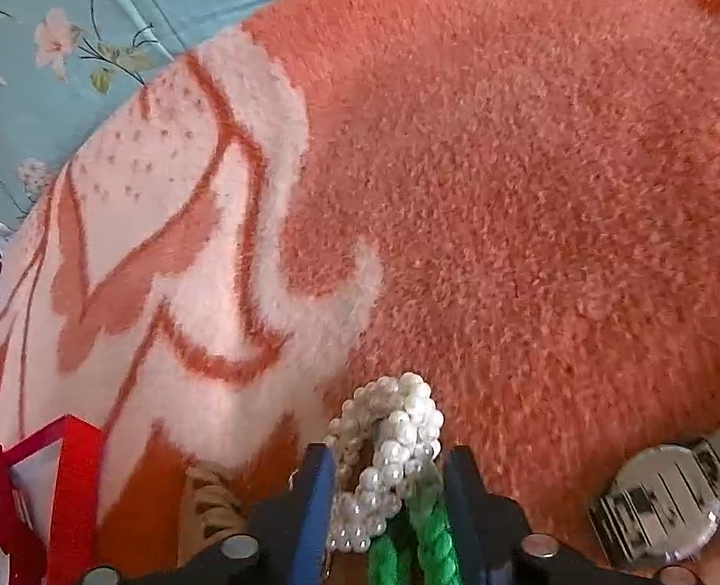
Looking at this photo, what's the depth of the spot at pixel (533, 101)? (Unit: centimeters)
Answer:
17.9 cm
How far is the orange blanket at (604, 155) from me, looking through this camera? (Unit: centimeters)
Answer:
14.7 cm
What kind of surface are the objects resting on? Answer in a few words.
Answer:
A fuzzy orange patterned blanket
what's the gap in depth from the spot at pixel (289, 550) to the spot at pixel (152, 267)
(Unit: centimeters)
Answer:
22.5 cm
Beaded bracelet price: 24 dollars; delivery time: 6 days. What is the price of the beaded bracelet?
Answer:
The beaded bracelet's price is 24 dollars.
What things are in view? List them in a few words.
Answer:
Pearl-like beads, green cord, round silver object, red-edged box, tan ridged object, blanket, floral fabric, gripper
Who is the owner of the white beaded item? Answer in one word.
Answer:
Unknown
Which is closer to where the photo was taken from, the metal watch at (680, 500) or the spot at pixel (261, 87)?
Answer:
the metal watch at (680, 500)
